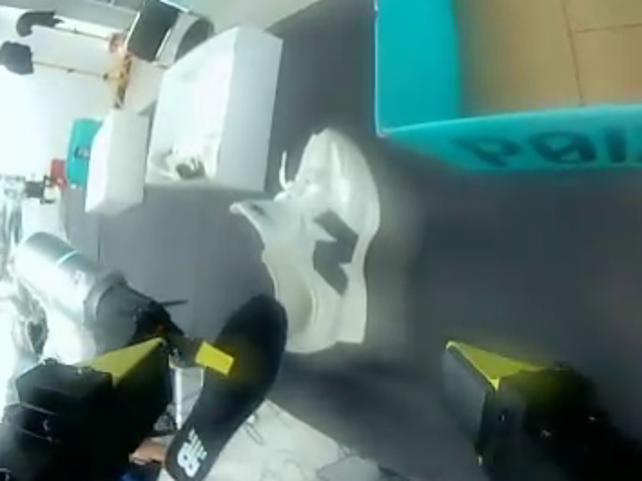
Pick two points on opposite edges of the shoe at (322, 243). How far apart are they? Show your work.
Physical span ≈ 22.5 cm
Opposite edges: (295, 176), (361, 339)
Span in pixels = sqrt((361 - 295)^2 + (339 - 176)^2) = 176 px
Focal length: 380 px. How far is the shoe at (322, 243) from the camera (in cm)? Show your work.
Depth = focal length * physical span / span in pixels = 380 * 22.5 / 176 = 48.6 cm
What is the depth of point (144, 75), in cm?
385.8
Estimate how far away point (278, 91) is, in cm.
66.5
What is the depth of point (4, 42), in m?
2.999
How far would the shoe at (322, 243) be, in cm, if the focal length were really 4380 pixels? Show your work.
Depth = focal length * physical span / span in pixels = 4380 * 22.5 / 176 = 559.9 cm
